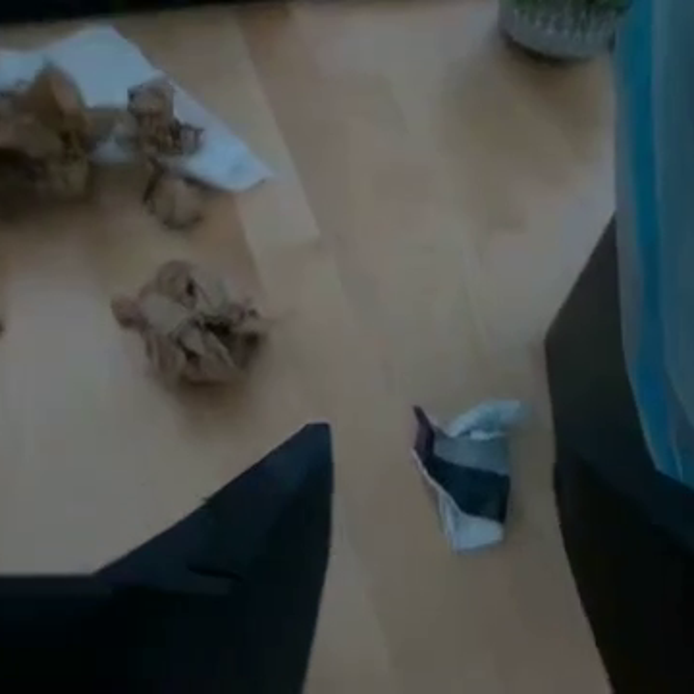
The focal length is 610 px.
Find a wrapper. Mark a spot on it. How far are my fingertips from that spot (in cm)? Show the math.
Where the fingertips would meet: pixel (452, 449), depth ~ 10.9 cm
Wrapper: pixel (467, 475), depth ~ 31.3 cm
Forward = object depth - fingertip depth = 31.3 - 10.9 = 20.4 cm
Right of the fingertips ~ 2.7 cm
Down from the fingertips ~ 4.8 cm
Distance = sqrt(forward**2 + right**2 + down**2) = sqrt(20.4**2 + 2.7**2 + 4.8**2) = 21.1 cm
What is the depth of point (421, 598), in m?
0.29
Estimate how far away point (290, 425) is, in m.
0.32
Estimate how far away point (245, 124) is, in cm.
41.4
